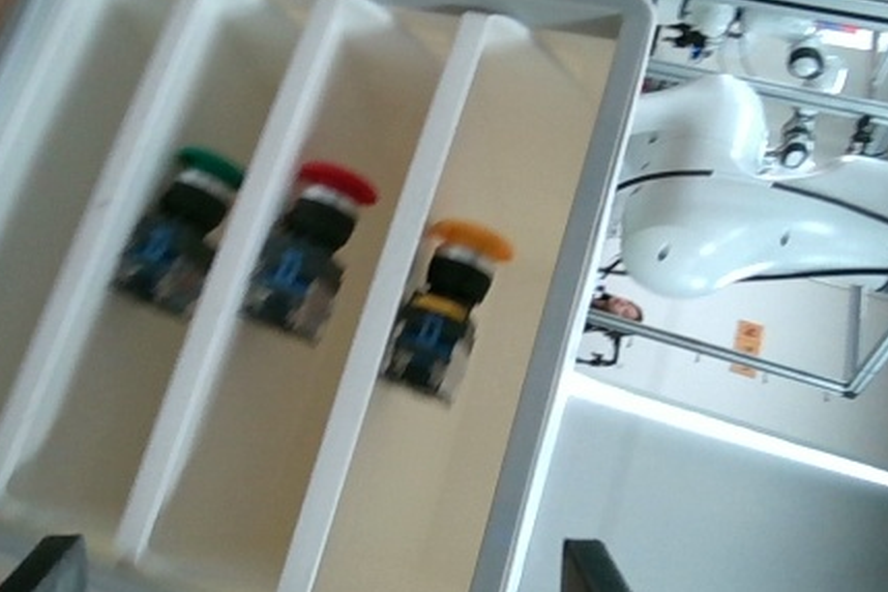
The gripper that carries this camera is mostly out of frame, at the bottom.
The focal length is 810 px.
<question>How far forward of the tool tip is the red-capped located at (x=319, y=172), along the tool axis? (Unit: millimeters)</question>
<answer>About 209 millimeters along the axis.</answer>
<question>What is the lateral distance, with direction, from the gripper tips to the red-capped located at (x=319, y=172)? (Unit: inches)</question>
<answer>Roughly 0.6 inches to the left.</answer>
